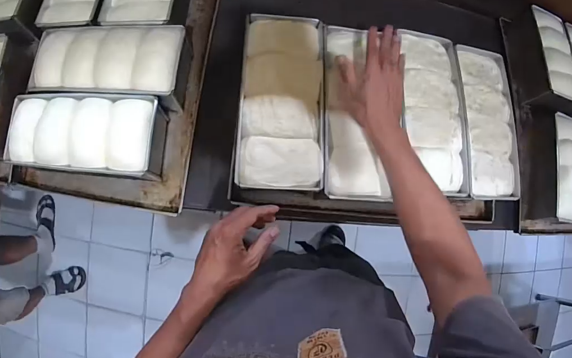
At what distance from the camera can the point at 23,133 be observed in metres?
0.522

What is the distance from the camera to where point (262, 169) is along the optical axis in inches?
22.32

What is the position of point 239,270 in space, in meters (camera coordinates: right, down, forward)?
(-0.061, 0.123, 0.452)

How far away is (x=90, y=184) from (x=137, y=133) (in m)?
0.227

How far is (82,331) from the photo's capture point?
4.502 ft

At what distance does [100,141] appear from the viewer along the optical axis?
1.789 feet

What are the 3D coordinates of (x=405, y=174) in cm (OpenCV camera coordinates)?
(16.9, -0.6, 46.5)

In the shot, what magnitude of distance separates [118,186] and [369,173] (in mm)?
505

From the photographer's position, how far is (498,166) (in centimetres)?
62.0

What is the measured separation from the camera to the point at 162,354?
15.87 inches

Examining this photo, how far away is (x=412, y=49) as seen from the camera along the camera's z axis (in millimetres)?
625

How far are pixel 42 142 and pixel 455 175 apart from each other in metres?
0.793

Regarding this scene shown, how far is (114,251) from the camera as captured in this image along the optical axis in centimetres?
141.0

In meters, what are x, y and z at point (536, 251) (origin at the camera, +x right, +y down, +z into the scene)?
(1.538, 0.443, 1.658)

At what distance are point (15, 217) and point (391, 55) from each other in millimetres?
1773

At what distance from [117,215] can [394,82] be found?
1.357 metres

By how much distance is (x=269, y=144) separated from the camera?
57.2 cm
